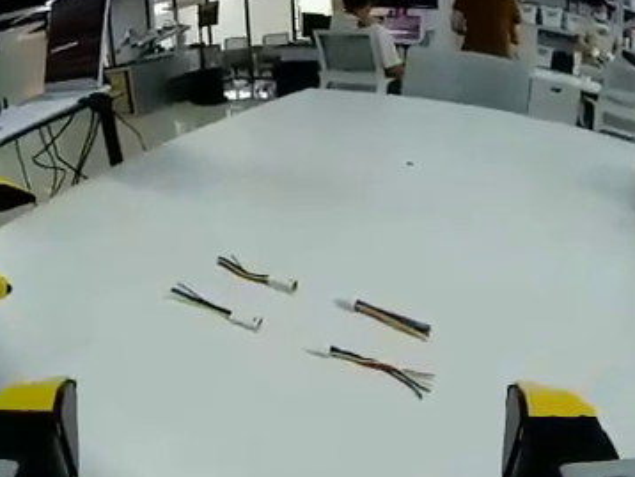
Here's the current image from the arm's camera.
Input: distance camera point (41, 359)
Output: 24.3 centimetres
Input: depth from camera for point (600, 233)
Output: 39.9 centimetres
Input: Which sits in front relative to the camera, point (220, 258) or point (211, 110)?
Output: Point (220, 258)
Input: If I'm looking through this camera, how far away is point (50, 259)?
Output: 36.9 centimetres
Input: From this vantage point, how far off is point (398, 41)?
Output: 292.2 centimetres
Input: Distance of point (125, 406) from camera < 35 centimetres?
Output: Yes
